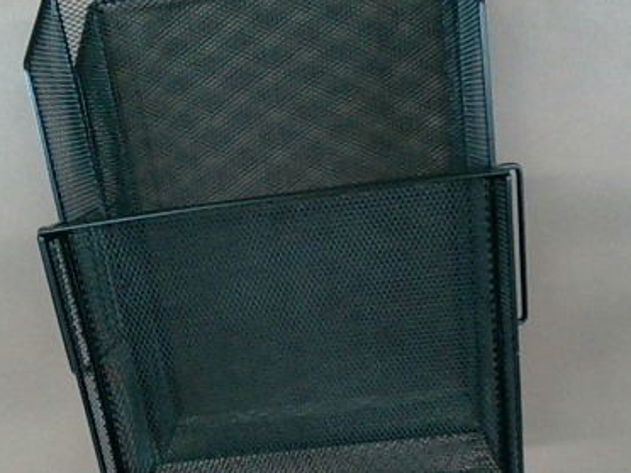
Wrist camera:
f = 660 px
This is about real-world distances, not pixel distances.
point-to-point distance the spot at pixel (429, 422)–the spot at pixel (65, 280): 29.8 cm
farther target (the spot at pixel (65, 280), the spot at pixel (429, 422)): the spot at pixel (429, 422)
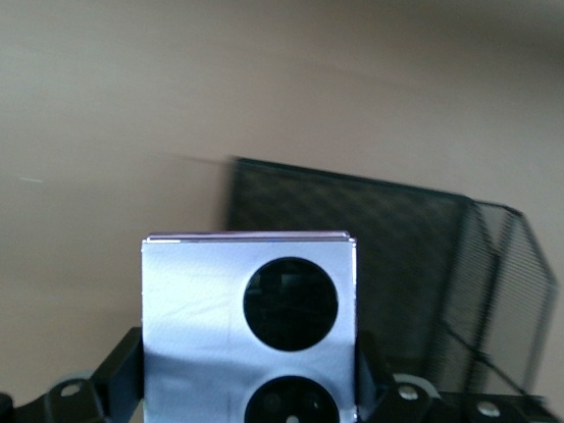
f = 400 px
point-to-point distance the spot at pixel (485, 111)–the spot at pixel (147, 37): 32.7 cm
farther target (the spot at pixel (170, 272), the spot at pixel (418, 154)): the spot at pixel (418, 154)
